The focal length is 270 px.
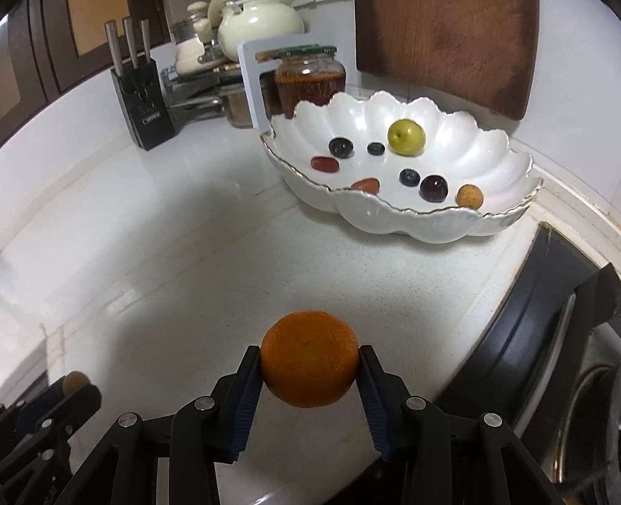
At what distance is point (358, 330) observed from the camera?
169mm

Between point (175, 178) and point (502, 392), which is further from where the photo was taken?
point (175, 178)

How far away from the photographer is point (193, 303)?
0.644 ft

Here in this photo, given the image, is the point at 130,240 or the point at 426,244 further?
the point at 130,240

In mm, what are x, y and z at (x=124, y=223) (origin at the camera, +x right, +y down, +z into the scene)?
(-248, -45, 297)

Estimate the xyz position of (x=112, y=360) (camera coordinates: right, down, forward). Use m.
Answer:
(-0.162, 0.083, 0.162)

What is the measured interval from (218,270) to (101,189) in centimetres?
41.1

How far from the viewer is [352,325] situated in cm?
17.3

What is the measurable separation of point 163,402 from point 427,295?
202 mm

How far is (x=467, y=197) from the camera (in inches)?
8.79

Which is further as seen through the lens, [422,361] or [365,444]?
[422,361]

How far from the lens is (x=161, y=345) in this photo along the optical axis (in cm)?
17.1

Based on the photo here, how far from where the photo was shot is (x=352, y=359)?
0.102 m

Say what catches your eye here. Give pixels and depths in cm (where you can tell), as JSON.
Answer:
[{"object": "knife block", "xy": [142, 106], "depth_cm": 43.5}, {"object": "black stove", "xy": [568, 351]}, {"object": "green fruit", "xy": [406, 136], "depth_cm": 28.8}, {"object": "glass jar", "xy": [310, 84]}, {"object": "white scalloped bowl", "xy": [398, 222], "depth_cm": 16.8}, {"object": "cream teapot", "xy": [260, 27]}]

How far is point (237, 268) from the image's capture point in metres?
0.218

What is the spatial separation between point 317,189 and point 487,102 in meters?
0.255

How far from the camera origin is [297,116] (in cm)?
29.9

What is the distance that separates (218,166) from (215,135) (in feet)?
0.522
